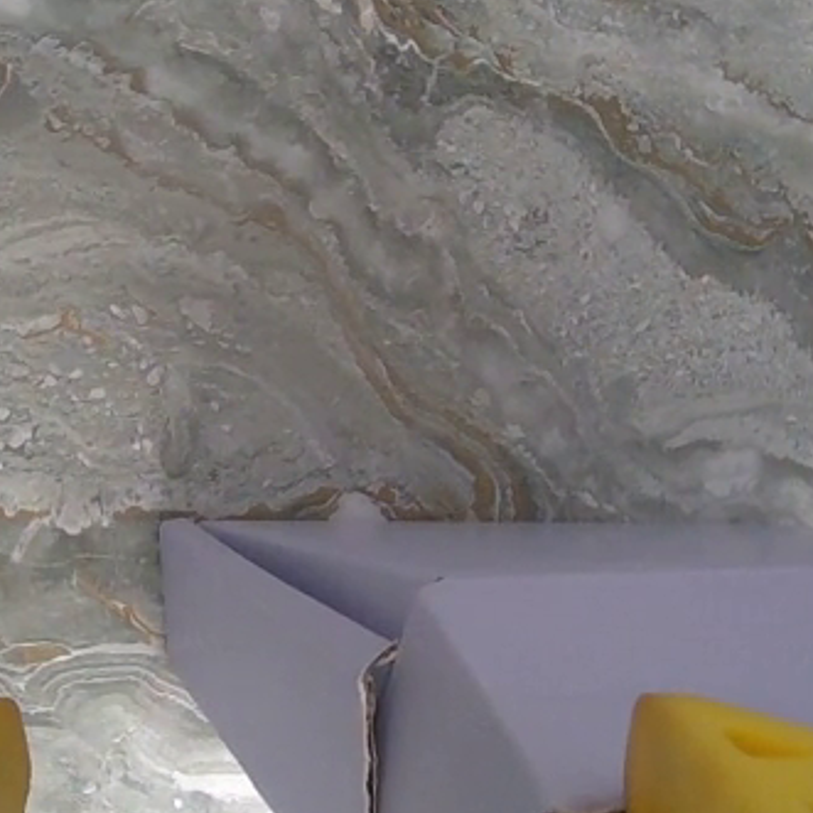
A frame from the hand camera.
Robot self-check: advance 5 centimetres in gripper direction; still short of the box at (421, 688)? nope
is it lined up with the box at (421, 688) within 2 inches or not yep
